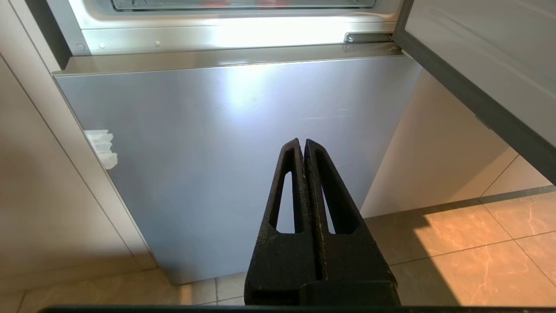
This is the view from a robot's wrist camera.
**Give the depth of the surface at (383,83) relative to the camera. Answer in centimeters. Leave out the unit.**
54.3

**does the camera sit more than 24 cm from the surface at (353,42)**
Yes.

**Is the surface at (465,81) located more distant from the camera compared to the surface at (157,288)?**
No.

